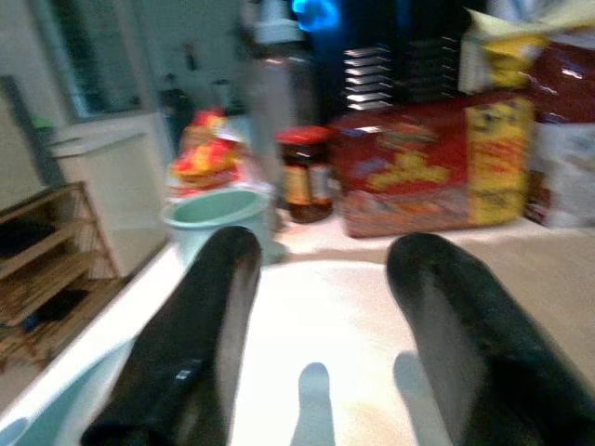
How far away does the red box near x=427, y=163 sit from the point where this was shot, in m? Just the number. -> 0.347
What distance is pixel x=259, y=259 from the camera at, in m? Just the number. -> 0.102
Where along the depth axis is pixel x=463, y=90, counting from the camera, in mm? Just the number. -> 496
